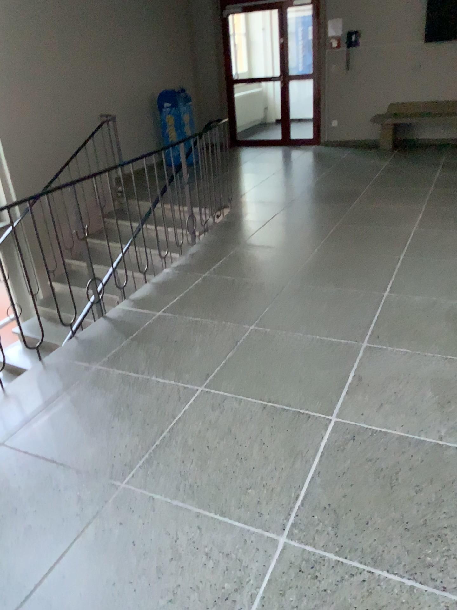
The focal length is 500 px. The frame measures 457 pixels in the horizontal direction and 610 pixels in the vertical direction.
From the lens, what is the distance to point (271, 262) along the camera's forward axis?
3.99 m

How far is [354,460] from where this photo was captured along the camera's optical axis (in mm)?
2027

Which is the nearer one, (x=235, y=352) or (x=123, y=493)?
(x=123, y=493)

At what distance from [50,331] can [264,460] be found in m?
1.61

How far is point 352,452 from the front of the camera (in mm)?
2062

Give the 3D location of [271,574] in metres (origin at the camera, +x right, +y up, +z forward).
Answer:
(0.14, -0.89, 1.63)

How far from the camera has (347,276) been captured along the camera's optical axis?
3629 mm

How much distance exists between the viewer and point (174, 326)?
318 centimetres

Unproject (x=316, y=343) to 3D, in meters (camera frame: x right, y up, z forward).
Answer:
(0.51, -0.25, 2.86)

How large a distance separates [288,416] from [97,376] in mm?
1082

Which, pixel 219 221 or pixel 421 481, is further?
pixel 219 221

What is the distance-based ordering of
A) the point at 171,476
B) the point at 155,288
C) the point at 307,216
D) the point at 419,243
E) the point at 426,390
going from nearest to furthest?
the point at 171,476 < the point at 426,390 < the point at 155,288 < the point at 419,243 < the point at 307,216

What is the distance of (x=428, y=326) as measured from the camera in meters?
2.91

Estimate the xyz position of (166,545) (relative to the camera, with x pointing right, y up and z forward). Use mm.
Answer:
(-212, -859, 1752)

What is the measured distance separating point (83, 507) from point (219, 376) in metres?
0.96

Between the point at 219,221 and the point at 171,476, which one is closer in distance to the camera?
the point at 171,476

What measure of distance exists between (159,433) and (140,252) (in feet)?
8.19

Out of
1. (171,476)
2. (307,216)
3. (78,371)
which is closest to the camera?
(171,476)

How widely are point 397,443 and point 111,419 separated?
1296mm

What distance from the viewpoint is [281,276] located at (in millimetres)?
3732

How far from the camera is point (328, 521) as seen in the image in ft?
5.83

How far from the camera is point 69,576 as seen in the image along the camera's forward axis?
1.68 metres

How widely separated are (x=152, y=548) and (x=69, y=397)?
3.50ft
